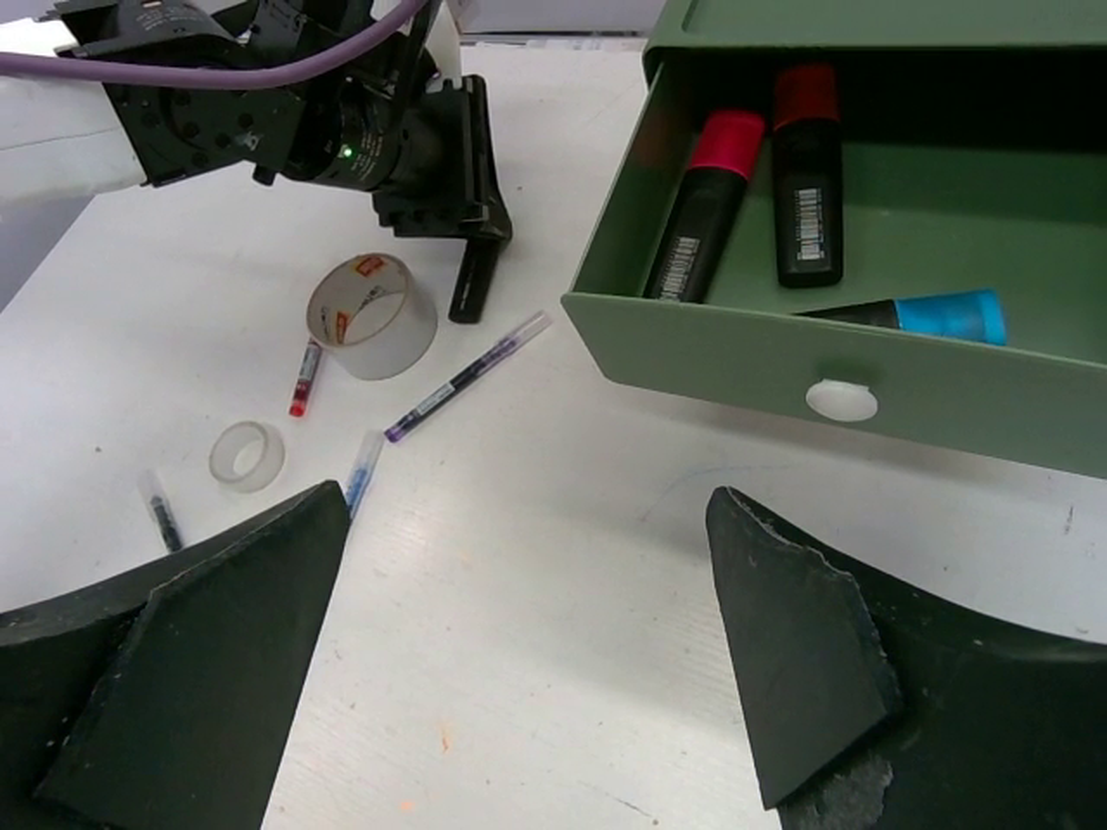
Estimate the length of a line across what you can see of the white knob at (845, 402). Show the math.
Physical size ≈ 2.2 cm
Edge pixels: (806, 396), (878, 408)
Apparent size = √((878 − 806)² + (408 − 396)²) = 73 px
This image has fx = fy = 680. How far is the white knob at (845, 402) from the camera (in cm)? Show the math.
Distance = focal length × physical size ÷ apparent size = 680 × 2.2 ÷ 73 = 20.5 cm
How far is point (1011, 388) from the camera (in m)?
0.188
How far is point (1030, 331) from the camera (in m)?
0.236
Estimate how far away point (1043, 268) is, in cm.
24.3
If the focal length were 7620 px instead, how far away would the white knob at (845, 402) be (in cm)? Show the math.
Distance = focal length × physical size ÷ apparent size = 7620 × 2.2 ÷ 73 = 229.6 cm
